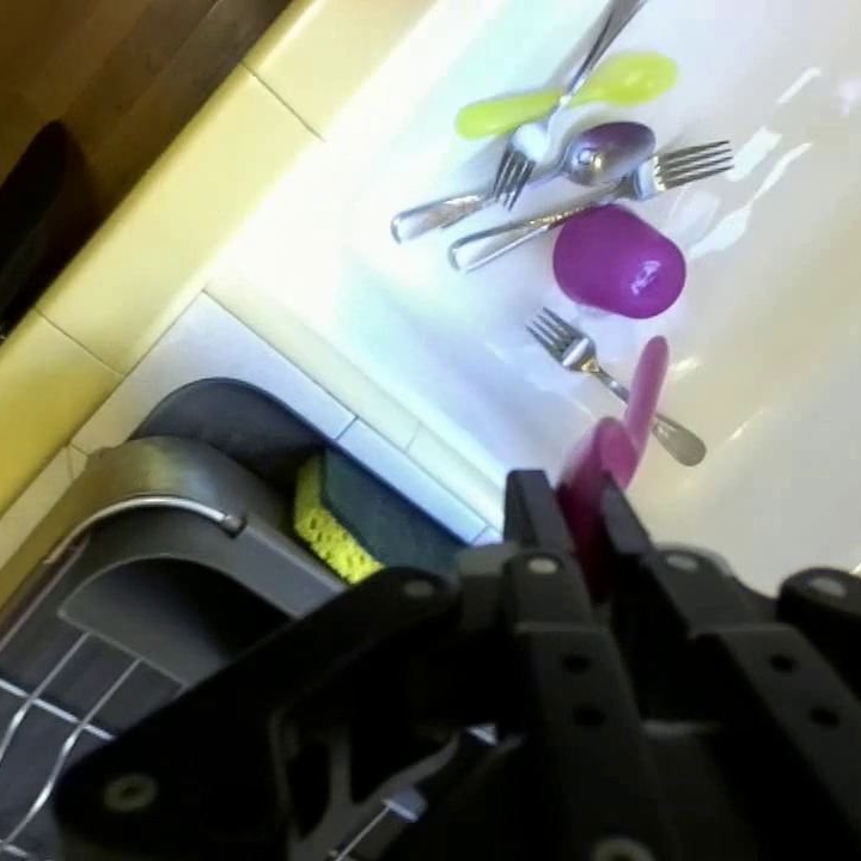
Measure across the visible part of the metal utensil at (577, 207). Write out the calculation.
Actual span ≈ 22.3 cm
Edges: (450, 257), (729, 148)
Span in pixels = √((729 - 450)² + (257 - 148)²) = 300 px
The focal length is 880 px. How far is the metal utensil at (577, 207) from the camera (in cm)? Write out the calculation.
Distance from the camera = focal length × actual span / span in pixels = 880 × 22.3 / 300 = 65.4 cm
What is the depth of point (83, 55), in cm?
117.0
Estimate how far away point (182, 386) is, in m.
0.41
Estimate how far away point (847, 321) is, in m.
0.72
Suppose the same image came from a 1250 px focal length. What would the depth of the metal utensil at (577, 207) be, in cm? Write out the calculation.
Distance from the camera = focal length × actual span / span in pixels = 1250 × 22.3 / 300 = 92.9 cm
